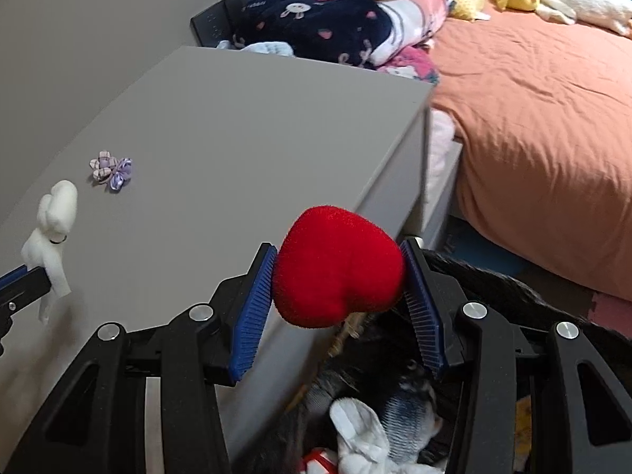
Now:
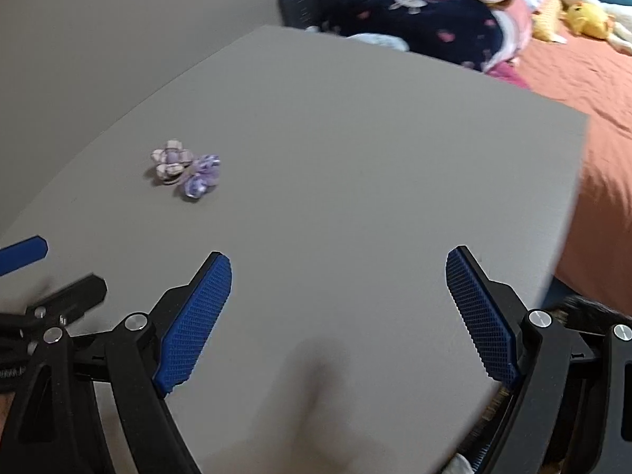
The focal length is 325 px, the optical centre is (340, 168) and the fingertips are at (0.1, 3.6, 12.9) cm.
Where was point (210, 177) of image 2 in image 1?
[125, 173]
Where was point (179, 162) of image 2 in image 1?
[107, 167]
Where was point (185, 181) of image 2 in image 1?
[110, 179]
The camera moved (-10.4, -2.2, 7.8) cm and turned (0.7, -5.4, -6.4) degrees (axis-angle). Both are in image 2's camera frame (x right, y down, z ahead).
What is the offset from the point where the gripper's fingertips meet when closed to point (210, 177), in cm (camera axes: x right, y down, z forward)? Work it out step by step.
Match in image 1: (125, 173)
Lens distortion: too large to triangulate
Estimated depth ≈ 24.9 cm
Right of the camera ≈ -10.5 cm
Down from the camera ≈ 0.7 cm
From the fingertips = (right, down, depth) − fingertips = (-10.5, 0.7, 24.9) − (0.1, 3.6, 12.9) = (-10.6, -2.9, 12.0) cm
Between the fingers? no
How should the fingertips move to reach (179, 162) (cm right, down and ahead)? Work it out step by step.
Match in image 1: (107, 167)
Lens distortion: too large to triangulate
Estimated depth ≈ 27.1 cm
Right of the camera ≈ -14.7 cm
Down from the camera ≈ -0.6 cm
From the fingertips = (right, down, depth) − fingertips = (-14.7, -0.6, 27.1) − (0.1, 3.6, 12.9) = (-14.8, -4.2, 14.2) cm
Between the fingers? no
